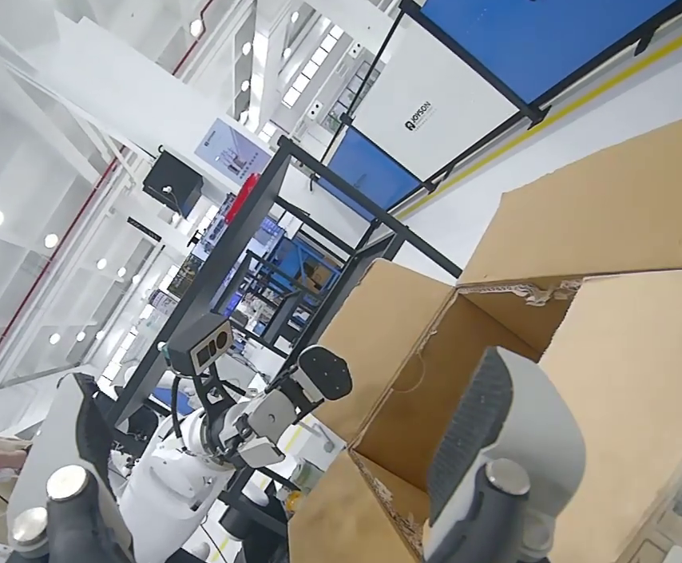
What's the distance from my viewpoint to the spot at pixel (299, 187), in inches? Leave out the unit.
152.8

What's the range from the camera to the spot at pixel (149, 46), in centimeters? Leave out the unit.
471.9

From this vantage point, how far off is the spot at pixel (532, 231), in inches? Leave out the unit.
14.8

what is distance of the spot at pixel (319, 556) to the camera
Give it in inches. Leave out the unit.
12.8

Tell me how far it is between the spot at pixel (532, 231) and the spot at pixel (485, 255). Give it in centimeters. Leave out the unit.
6.4

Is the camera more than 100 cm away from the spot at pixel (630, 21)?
Yes

